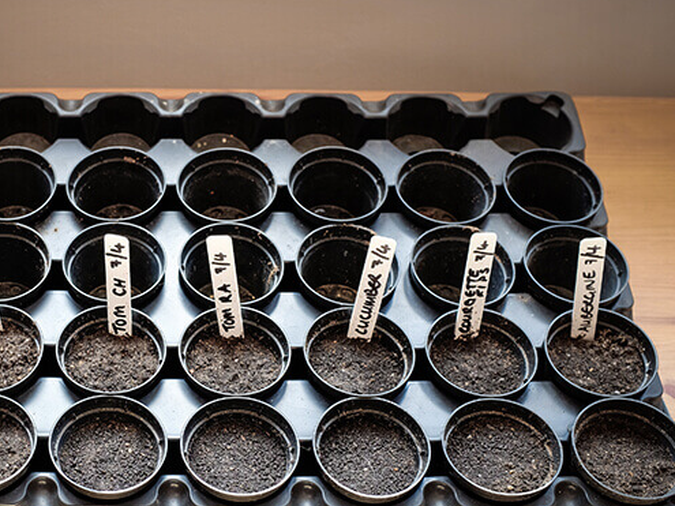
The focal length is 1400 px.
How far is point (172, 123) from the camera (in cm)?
89.1
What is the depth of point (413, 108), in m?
0.896
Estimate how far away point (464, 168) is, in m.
0.872
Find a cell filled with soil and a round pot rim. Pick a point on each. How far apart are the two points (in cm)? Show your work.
Cell filled with soil: at (502, 450), depth ≈ 75.9 cm
Round pot rim: at (383, 412), depth ≈ 76.9 cm
Difference in the image plane ≈ 6.6 cm
Depth difference = 76.9 - 75.9 = 1.0 cm
Straight-line distance = sqrt(difference in the image plane^2 + depth difference^2) = sqrt(6.6^2 + 1.0^2) = 6.7 cm
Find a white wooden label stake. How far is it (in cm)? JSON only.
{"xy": [475, 284], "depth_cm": 77.8}
